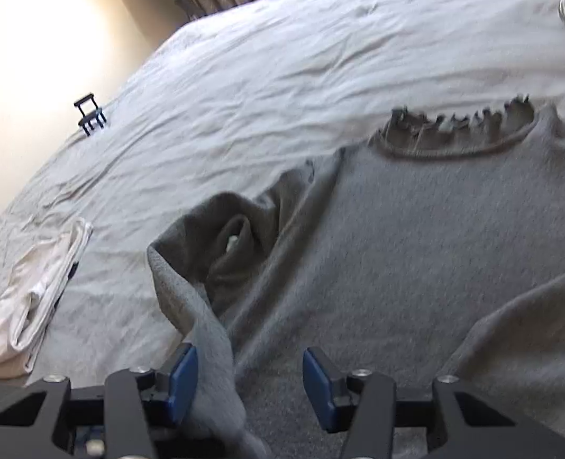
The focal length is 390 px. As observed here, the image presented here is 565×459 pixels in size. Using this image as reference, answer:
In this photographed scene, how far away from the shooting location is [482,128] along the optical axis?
303mm

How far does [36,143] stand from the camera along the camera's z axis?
1.691 meters

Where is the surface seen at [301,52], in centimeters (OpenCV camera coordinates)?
(4.0, -32.9, 68.0)

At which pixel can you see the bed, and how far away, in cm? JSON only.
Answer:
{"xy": [271, 61], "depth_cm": 73.0}

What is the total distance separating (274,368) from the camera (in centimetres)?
23.6

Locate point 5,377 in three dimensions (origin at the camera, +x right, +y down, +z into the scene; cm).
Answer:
(-33.7, 17.6, 36.8)

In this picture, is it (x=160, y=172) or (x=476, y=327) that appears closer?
(x=476, y=327)

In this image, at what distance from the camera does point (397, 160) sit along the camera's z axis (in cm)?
33.2

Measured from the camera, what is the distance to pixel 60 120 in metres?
1.806

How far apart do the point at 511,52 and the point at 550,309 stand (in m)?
0.353

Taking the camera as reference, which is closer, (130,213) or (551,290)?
(551,290)

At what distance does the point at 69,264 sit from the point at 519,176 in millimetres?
521

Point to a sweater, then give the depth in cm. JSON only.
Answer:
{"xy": [428, 246], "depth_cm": 25.1}

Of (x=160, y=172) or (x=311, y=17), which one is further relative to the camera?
(x=311, y=17)

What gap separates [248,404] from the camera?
223 mm

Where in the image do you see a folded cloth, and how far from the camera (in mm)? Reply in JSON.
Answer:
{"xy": [32, 309], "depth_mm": 406}

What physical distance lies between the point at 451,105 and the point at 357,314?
0.808 ft

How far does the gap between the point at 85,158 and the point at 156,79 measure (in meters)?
0.416

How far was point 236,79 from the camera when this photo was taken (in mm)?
735

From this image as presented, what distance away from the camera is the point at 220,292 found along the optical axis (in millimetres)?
301
